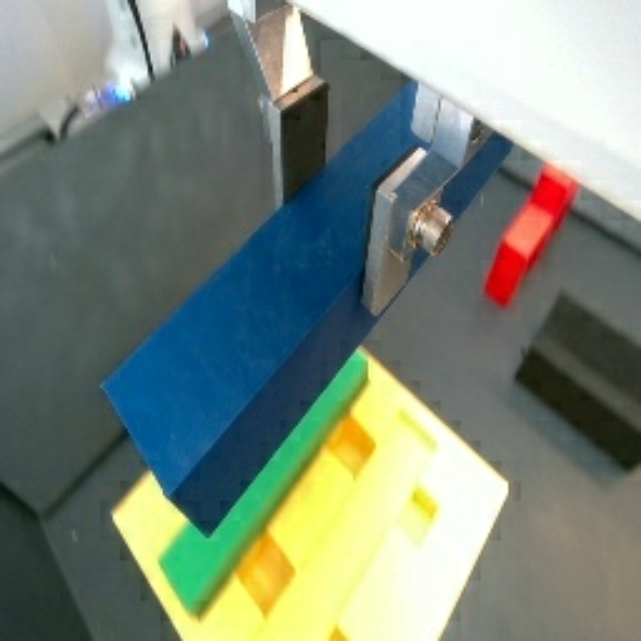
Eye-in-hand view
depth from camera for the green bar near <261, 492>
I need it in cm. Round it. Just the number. 29
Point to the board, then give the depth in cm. <379, 567>, 29 cm
